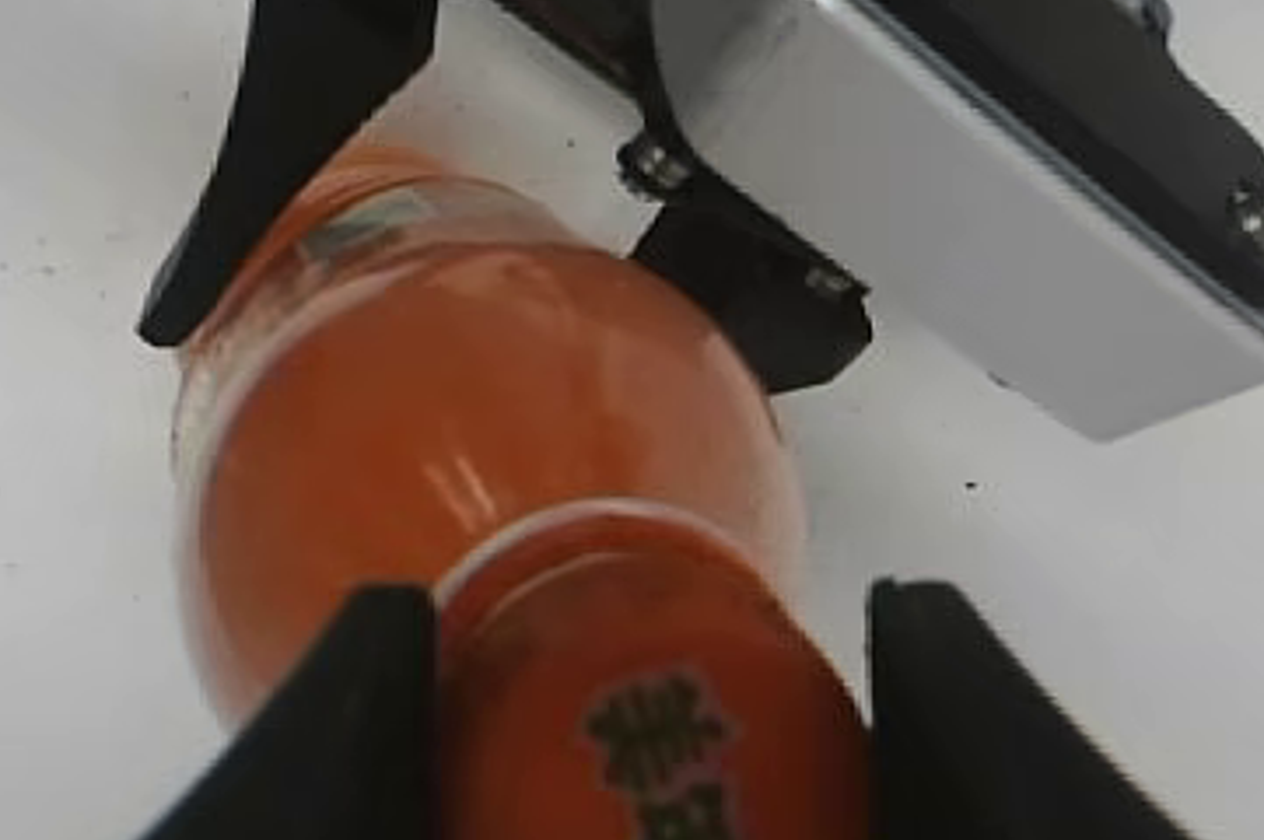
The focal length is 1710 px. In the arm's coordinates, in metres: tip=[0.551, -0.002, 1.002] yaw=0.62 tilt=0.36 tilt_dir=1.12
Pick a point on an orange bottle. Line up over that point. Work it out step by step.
Orange bottle: pixel (442, 393)
Spot straight below the gripper: (656, 726)
Gap right in the picture ≈ -0.006 m
Gap up in the picture ≈ 0.015 m
Picture right, in the arm's axes = (cos(yaw), sin(yaw)) = (cos(0.62), sin(0.62)) = (0.814, 0.581)
Picture up, in the arm's axes = (-sin(yaw), cos(yaw)) = (-0.581, 0.814)
Move = gap right × picture right + gap up × picture up = -0.006 × (0.814, 0.581) + 0.015 × (-0.581, 0.814) = (-0.014, 0.009) m
Target = tip + move = (0.551, -0.002) + (-0.014, 0.009) = (0.537, 0.007) m
Length of the move = √((-0.014)² + 0.009²) = 0.017 m
Lined up already (within 0.02 m)? 0.017 < 0.02, so yes
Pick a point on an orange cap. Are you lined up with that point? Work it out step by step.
Orange cap: pixel (653, 750)
Spot straight below the gripper: (656, 726)
Gap right in the picture ≈ -0.004 m
Gap up in the picture ≈ 0.004 m
Picture right, in the arm's axes = (cos(yaw), sin(yaw)) = (cos(0.62), sin(0.62)) = (0.814, 0.581)
Picture up, in the arm's axes = (-sin(yaw), cos(yaw)) = (-0.581, 0.814)
Move = gap right × picture right + gap up × picture up = -0.004 × (0.814, 0.581) + 0.004 × (-0.581, 0.814) = (-0.006, 0.001) m
Target = tip + move = (0.551, -0.002) + (-0.006, 0.001) = (0.545, -0.001) m
Length of the move = √((-0.006)² + 0.001²) = 0.006 m
Lined up (within 0.02 m)? 0.006 < 0.02, so yes
